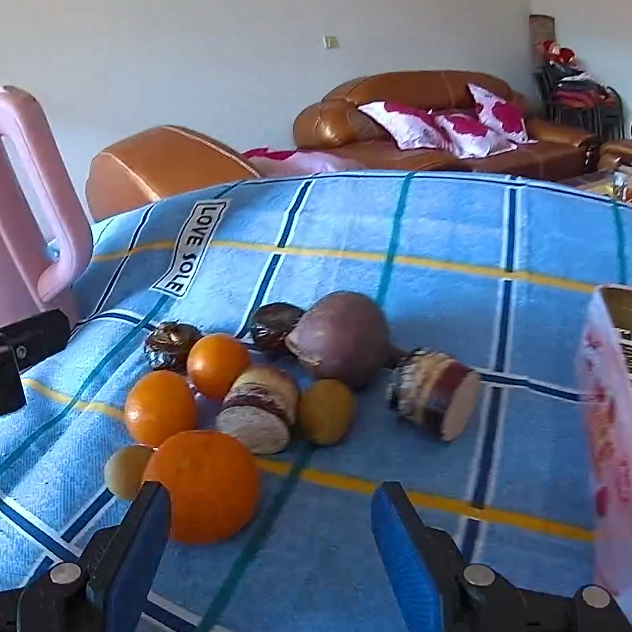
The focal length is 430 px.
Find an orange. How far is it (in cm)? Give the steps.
Location: (211, 478)
Edge pixels: (181, 433), (231, 536)
Apparent size = sqrt((231 - 181)^2 + (536 - 433)^2) = 114 px
True size: about 4.3 cm
Distance = focal length * true size / apparent size = 430 * 4.3 / 114 = 16.2 cm
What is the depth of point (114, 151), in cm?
105.9
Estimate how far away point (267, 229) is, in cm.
30.4
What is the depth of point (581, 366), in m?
0.169
